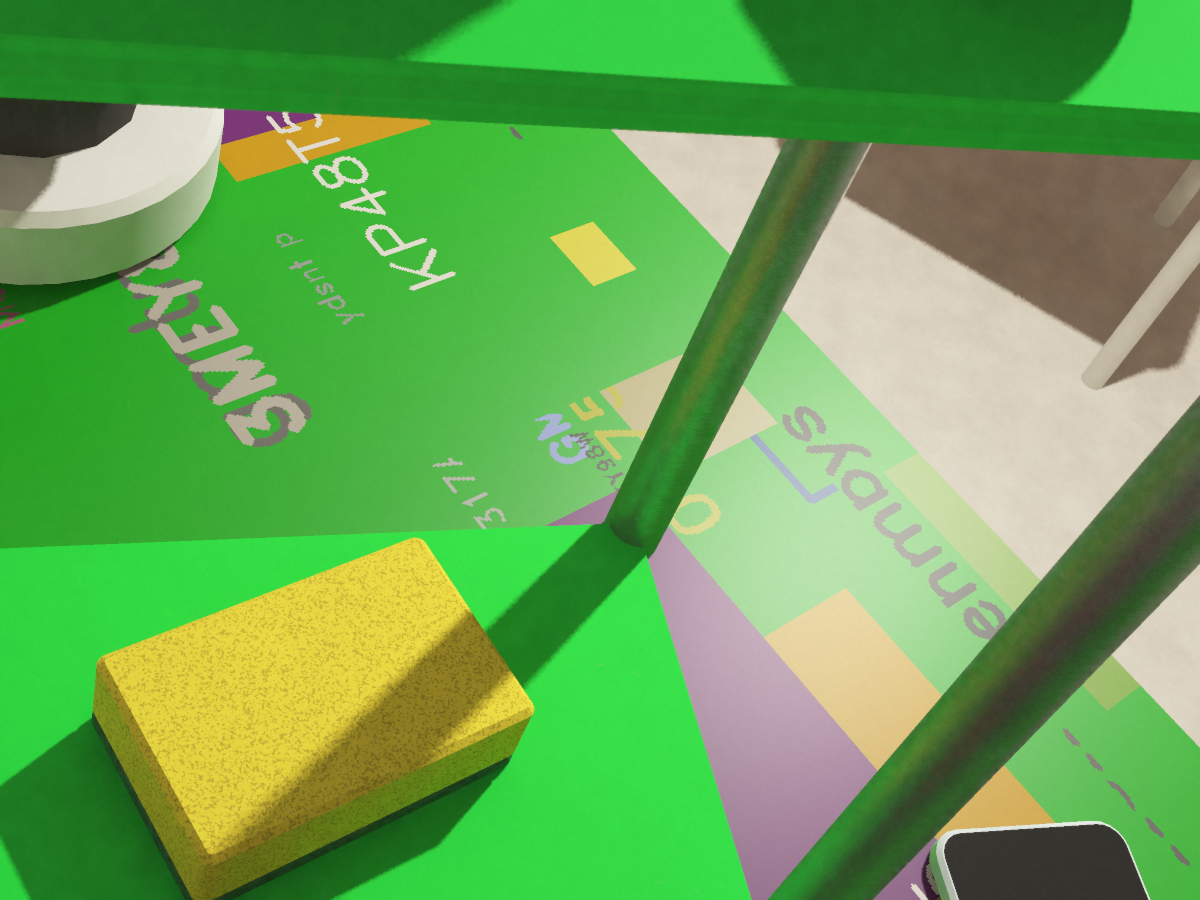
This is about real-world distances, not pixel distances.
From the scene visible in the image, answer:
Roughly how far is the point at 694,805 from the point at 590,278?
231 mm

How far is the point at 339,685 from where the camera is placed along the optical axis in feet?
1.500

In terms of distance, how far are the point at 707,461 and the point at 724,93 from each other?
41.1 centimetres

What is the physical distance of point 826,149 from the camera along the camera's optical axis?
0.426 metres

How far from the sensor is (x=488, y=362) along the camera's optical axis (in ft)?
1.988

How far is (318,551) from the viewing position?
0.524 meters

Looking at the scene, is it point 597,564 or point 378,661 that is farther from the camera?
point 597,564

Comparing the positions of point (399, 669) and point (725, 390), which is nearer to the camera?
point (399, 669)

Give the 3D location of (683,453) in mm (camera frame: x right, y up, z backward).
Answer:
(27, -1, -522)

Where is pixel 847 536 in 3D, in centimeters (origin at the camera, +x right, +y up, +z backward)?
(9.1, -3.2, -60.2)

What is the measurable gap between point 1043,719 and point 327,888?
208 millimetres

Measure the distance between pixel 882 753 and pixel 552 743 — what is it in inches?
4.61

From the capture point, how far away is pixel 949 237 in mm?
2063

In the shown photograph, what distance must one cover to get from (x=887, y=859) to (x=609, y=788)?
114mm

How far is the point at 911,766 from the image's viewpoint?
0.386 metres

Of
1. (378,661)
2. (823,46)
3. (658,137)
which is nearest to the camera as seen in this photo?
(823,46)

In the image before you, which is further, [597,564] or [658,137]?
[658,137]

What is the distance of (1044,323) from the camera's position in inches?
79.10

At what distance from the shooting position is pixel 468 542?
1.779ft

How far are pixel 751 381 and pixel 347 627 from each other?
22.7 cm

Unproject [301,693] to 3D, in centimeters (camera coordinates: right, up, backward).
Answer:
(-8.2, -6.7, -45.3)

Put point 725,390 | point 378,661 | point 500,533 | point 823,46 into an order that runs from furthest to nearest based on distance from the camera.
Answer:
1. point 500,533
2. point 725,390
3. point 378,661
4. point 823,46

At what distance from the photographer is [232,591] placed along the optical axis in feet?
1.659
